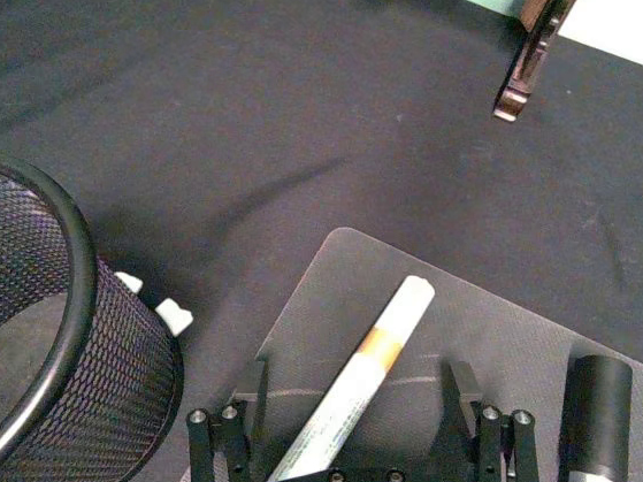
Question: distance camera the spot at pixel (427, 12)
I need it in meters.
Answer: I'd estimate 0.309 meters.

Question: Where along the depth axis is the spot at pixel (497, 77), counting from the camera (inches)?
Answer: That's 11.0 inches.

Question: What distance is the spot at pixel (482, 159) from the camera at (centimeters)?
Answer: 24.7 centimeters or so.

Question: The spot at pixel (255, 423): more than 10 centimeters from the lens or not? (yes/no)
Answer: yes

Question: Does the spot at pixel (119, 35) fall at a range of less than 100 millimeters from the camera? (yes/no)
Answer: no

